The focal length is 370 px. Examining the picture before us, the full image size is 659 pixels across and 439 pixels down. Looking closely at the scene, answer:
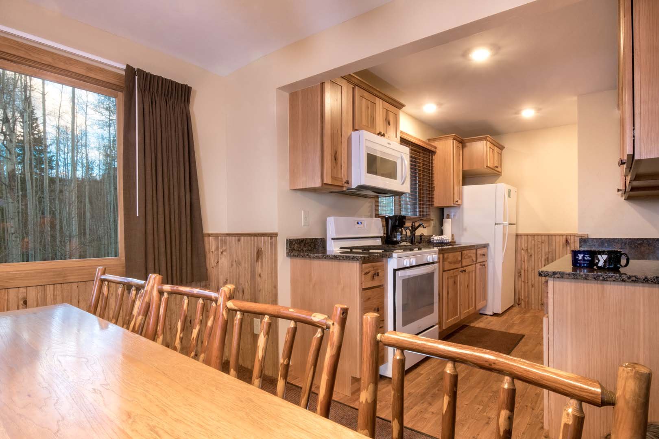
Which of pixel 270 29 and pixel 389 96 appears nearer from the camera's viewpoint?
pixel 270 29

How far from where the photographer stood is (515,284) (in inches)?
194

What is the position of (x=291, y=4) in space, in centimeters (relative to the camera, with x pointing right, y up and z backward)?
(-21, 123, -209)

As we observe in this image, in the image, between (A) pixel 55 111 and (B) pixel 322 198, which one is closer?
(A) pixel 55 111

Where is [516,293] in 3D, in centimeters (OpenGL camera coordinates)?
(251, -100, -493)

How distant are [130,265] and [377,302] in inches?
63.7

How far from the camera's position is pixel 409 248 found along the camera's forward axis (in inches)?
117

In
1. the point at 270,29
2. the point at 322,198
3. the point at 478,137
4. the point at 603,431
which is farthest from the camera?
the point at 478,137

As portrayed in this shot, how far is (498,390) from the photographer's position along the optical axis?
2.41 meters

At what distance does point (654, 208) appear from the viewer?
304 centimetres

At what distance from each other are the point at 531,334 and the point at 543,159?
244 cm

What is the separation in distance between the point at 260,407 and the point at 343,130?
2.32 metres

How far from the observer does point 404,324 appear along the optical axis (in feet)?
8.64

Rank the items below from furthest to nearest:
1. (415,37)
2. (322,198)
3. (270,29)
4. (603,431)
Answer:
(322,198)
(270,29)
(415,37)
(603,431)

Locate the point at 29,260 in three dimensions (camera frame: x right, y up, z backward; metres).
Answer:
(-1.66, -0.23, -2.03)

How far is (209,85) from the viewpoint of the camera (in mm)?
2953

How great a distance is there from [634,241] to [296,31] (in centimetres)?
321

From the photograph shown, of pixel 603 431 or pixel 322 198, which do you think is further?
pixel 322 198

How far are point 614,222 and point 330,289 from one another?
2615 mm

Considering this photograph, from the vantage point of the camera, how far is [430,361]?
297cm

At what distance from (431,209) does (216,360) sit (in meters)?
4.05

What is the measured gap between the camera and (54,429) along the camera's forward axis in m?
0.61

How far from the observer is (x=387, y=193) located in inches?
129
